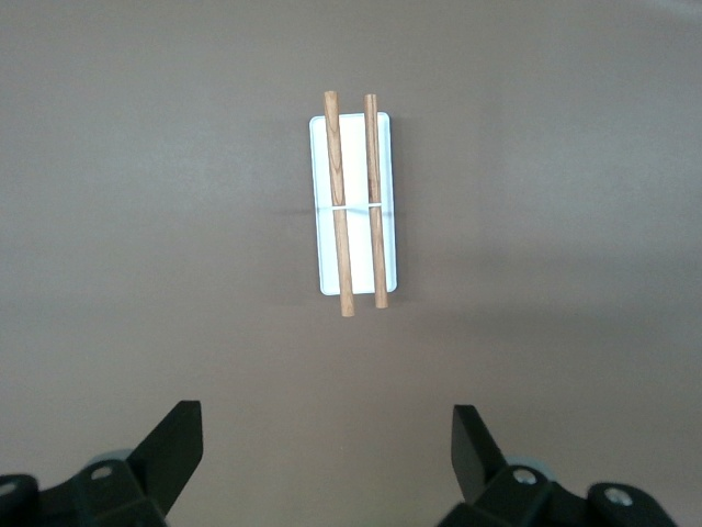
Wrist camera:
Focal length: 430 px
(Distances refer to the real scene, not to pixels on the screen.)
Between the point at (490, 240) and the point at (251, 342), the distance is 36.8 cm.
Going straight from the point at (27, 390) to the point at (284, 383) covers 38.2 cm.
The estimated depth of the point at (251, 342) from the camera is 61.3 cm.
